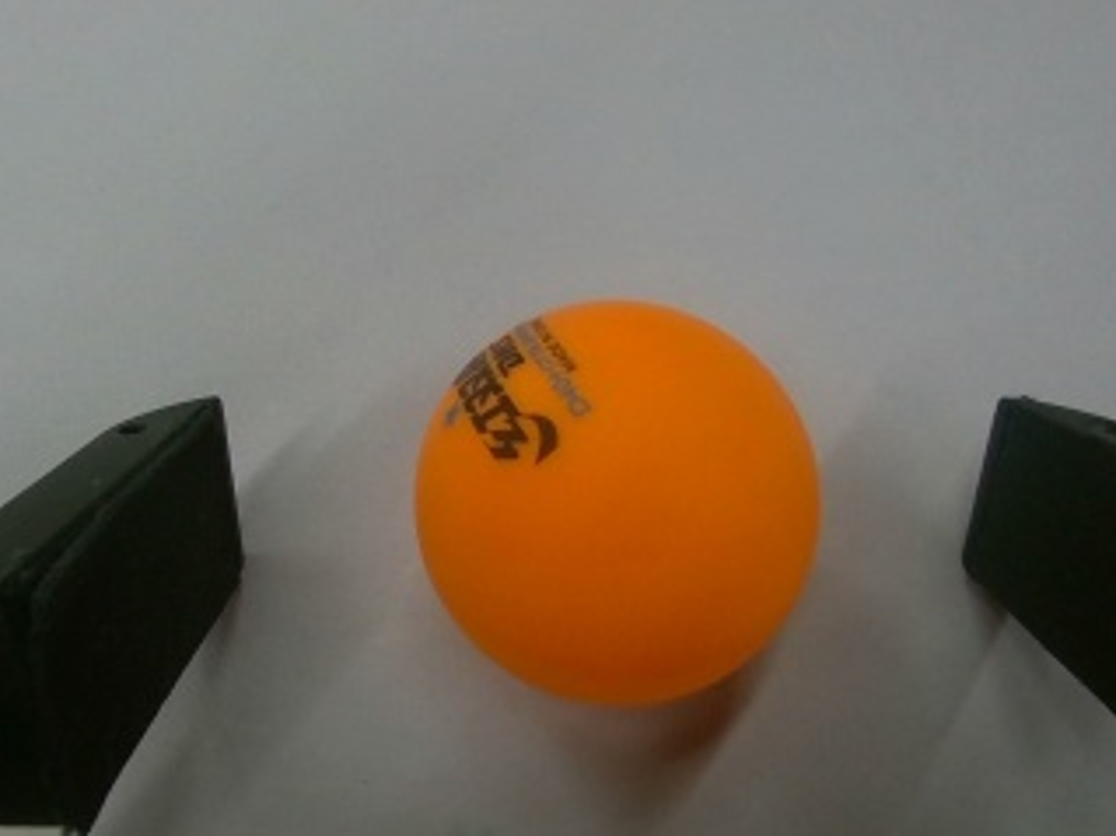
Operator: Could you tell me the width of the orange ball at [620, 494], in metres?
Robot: Roughly 0.037 metres.
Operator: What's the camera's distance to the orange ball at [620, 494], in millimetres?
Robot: I'd estimate 62 millimetres.
